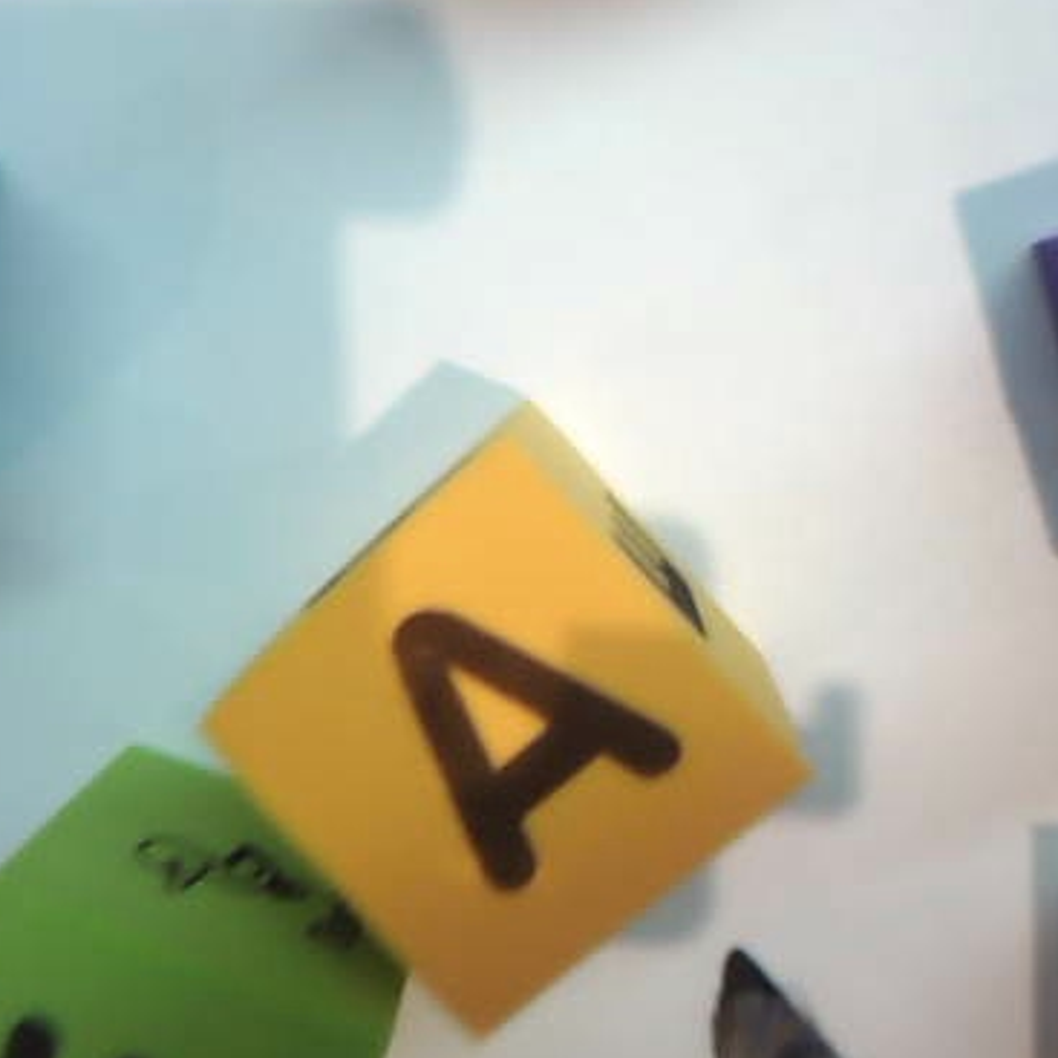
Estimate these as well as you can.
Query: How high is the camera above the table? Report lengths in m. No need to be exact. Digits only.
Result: 0.19
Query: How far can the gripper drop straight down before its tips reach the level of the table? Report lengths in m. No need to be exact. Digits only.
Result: 0.10
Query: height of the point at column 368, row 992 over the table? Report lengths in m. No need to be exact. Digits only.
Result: 0.05
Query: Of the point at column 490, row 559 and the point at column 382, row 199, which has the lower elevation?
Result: point at column 382, row 199
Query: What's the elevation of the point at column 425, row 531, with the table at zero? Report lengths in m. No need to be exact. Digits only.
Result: 0.05
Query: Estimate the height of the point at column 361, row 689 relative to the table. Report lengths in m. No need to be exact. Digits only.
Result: 0.05
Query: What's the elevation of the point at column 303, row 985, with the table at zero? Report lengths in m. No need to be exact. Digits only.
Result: 0.05
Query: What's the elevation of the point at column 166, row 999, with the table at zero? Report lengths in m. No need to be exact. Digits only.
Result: 0.05
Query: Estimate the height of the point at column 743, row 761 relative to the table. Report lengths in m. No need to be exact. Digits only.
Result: 0.05
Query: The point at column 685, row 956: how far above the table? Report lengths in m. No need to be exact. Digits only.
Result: 0.00
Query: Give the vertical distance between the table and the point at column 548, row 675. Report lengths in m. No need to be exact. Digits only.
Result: 0.05
